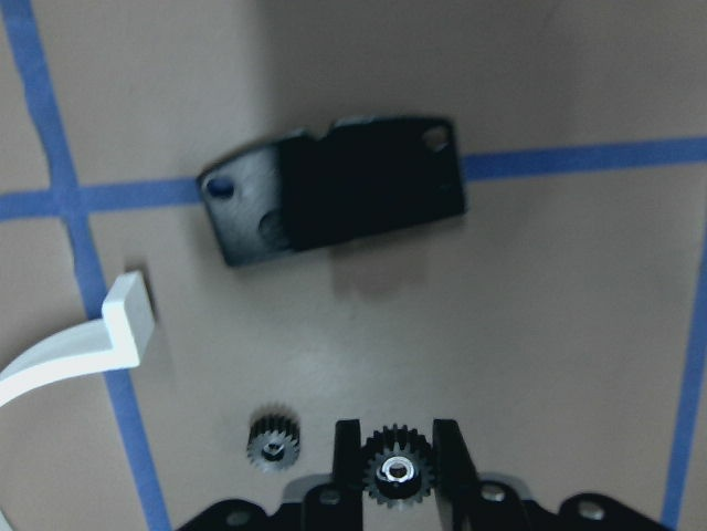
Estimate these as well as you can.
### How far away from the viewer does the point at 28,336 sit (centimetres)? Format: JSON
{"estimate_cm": 19.7}

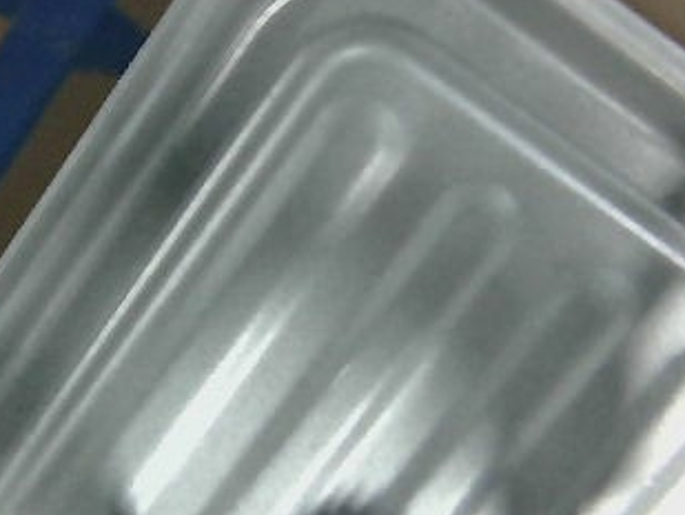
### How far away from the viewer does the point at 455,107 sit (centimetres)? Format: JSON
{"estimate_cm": 13.9}

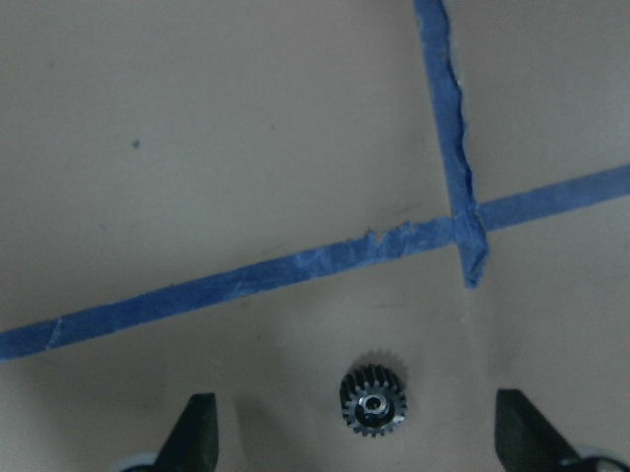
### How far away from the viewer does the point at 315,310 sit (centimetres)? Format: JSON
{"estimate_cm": 15.1}

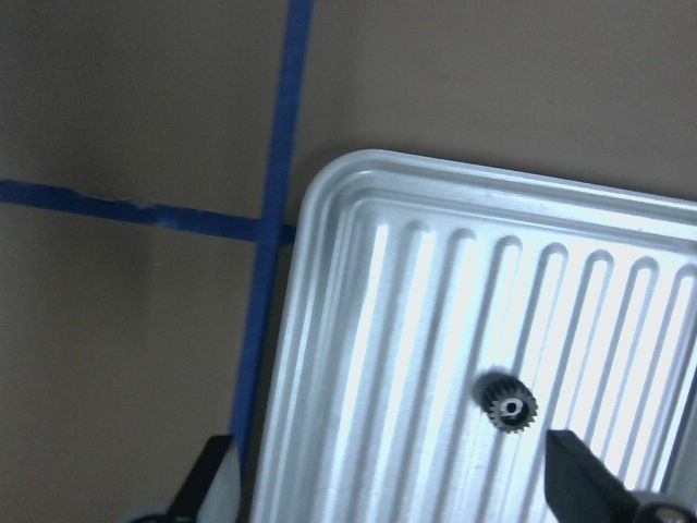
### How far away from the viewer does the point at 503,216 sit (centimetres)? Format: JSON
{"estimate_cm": 21.4}

